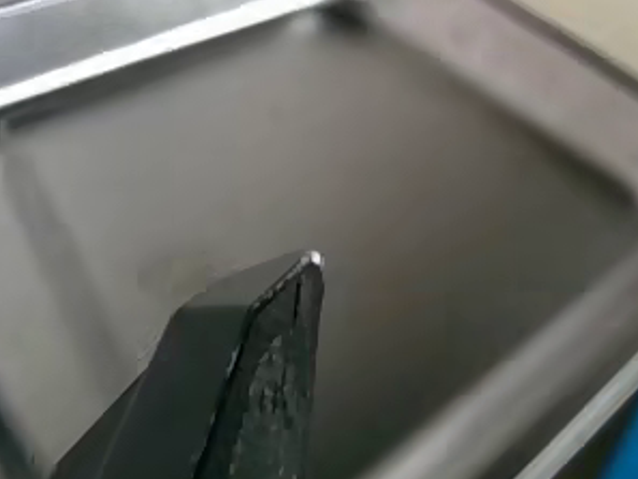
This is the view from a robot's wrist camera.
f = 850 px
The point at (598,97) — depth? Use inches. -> About 11.1 in
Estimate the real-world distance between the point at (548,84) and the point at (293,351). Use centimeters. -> About 23.2 cm
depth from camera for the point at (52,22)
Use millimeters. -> About 277 mm
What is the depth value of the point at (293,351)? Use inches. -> About 3.4 in
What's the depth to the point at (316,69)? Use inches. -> About 12.1 in
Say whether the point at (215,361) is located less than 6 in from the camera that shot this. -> Yes
